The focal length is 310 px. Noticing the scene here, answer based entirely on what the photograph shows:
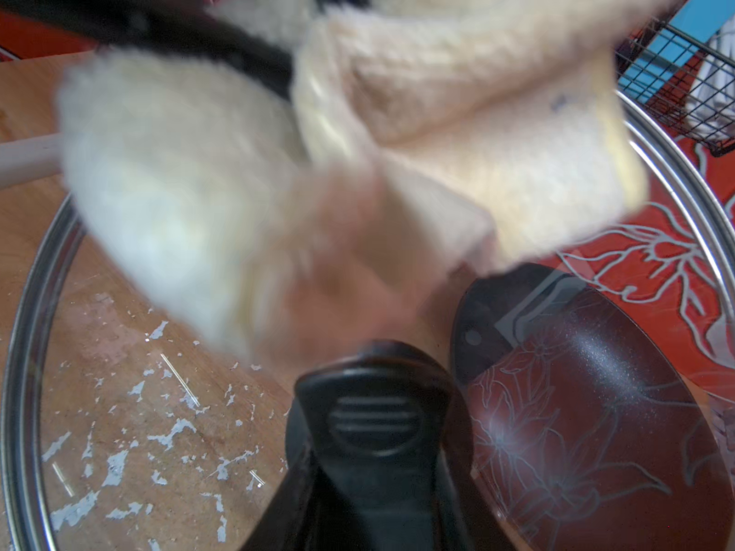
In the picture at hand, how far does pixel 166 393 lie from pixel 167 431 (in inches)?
1.23

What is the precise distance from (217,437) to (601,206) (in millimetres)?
325

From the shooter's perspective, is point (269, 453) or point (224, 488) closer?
point (224, 488)

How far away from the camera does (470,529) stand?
2.59 inches

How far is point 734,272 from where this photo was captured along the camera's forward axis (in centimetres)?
9.9

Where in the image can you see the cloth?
(471,143)

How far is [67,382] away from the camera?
0.918 feet

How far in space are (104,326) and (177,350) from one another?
0.070m

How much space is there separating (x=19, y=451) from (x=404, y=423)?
7.20 inches

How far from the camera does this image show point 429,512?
74mm

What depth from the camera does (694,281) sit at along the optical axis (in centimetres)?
44.4

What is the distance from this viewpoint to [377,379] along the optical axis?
71 mm

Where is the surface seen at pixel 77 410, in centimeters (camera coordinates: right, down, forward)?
(-24.5, 10.7, 27.1)

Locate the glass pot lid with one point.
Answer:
(17, 381)

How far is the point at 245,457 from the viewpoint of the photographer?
0.284 meters

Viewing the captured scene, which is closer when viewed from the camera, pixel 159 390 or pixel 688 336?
pixel 159 390

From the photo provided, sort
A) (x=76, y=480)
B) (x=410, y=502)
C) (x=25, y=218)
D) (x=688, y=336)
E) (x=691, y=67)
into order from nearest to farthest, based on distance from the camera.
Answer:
(x=410, y=502) < (x=76, y=480) < (x=691, y=67) < (x=25, y=218) < (x=688, y=336)

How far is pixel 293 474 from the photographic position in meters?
0.080

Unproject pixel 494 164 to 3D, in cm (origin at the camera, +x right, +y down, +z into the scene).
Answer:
(2.9, -2.4, 7.0)
